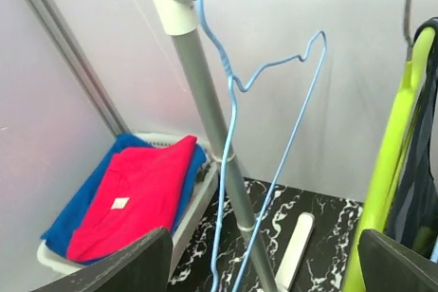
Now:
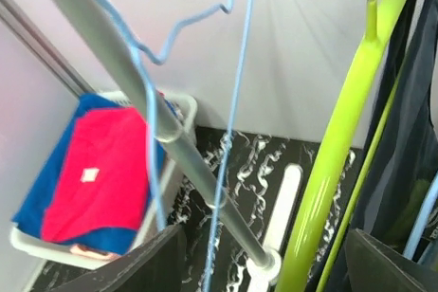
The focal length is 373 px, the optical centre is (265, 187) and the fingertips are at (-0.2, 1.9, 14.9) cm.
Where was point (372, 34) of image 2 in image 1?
[407, 84]
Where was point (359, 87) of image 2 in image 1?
[401, 119]
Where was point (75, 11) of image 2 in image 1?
[188, 51]
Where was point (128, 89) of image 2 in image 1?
[205, 115]
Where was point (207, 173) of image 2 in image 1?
[245, 196]
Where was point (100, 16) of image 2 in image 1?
[202, 57]
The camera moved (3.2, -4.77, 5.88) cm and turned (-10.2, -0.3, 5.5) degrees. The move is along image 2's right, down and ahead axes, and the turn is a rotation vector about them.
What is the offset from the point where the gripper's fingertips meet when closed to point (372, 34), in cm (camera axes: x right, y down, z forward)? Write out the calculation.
In image 1: (407, 84)
Lens distortion: small
With the camera's turn undone = (407, 84) rotated by (10.2, 0.3, -5.5) degrees = (405, -7)
Shift in y = -7 - 34 = -41 px
Pixels from centre = -7 - 187 = -194 px
Depth = (focal length * move down - pixels from centre * move ahead) / shift = (373 * (-4.77) - (-194) * 5.88) / (-41) = (-1779.21 - (-1140.72)) / (-41) = -638.49 / (-41) = 15.6 cm
Right of the camera = (x - centre x) * depth / focal length = (372 - 265) * 15.6 / 373 = 4.5 cm
Down from the camera = (y - centre y) * depth / focal length = (34 - 187) * 15.6 / 373 = -6.4 cm
From the fingertips = (right, down, depth) - fingertips = (4.5, -6.4, 15.6) - (-0.2, 1.9, 14.9) = (4.7, -8.3, 0.7) cm
Between the fingers? no
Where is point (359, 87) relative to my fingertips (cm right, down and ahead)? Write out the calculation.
In image 1: (401, 119)
Lens distortion: small
With the camera's turn undone = (401, 119) rotated by (10.2, 0.3, -5.5) degrees = (400, 33)
Shift in y = 33 - 87 = -54 px
Pixels from centre = 33 - 187 = -154 px
Depth = (focal length * move down - pixels from centre * move ahead) / shift = (373 * (-4.77) - (-154) * 5.88) / (-54) = (-1779.21 - (-905.52)) / (-54) = -873.69 / (-54) = 16.2 cm
Right of the camera = (x - centre x) * depth / focal length = (359 - 265) * 16.2 / 373 = 4.1 cm
Down from the camera = (y - centre y) * depth / focal length = (87 - 187) * 16.2 / 373 = -4.3 cm
From the fingertips = (right, down, depth) - fingertips = (4.1, -4.3, 16.2) - (-0.2, 1.9, 14.9) = (4.3, -6.2, 1.3) cm
Between the fingers? no
